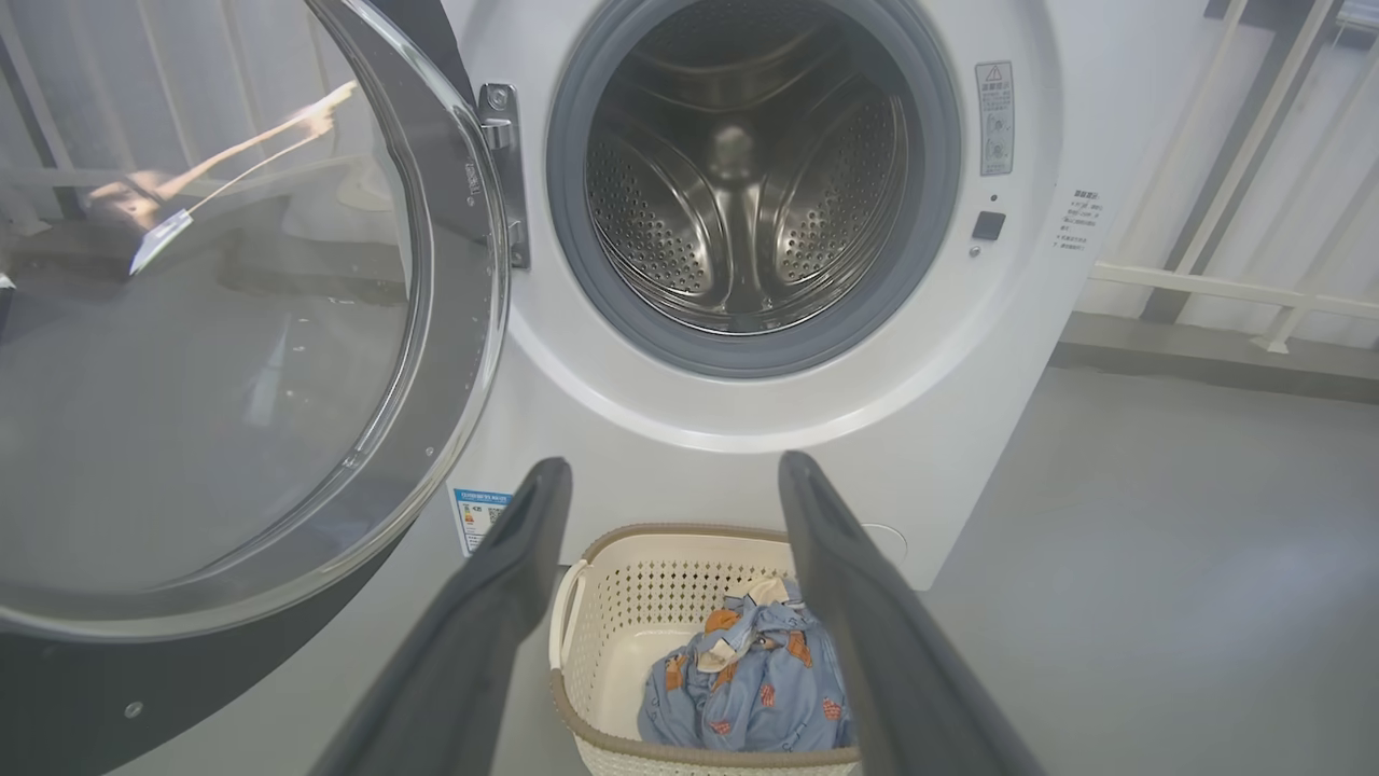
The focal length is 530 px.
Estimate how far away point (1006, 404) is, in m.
0.497
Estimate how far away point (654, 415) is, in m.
0.530
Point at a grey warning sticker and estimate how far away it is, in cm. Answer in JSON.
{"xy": [993, 71], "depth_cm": 37.4}
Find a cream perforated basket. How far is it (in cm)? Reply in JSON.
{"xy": [639, 594], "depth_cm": 57.0}
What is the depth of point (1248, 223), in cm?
118.4
